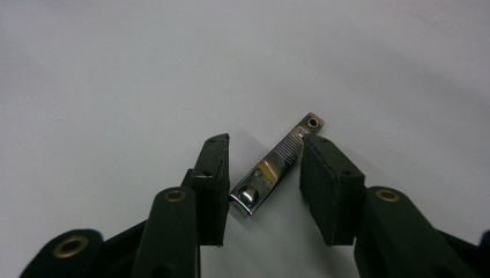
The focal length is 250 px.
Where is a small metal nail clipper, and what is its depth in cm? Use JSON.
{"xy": [277, 161], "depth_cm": 9.6}
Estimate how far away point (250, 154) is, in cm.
11.7
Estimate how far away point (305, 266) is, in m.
0.096
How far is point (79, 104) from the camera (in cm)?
13.6
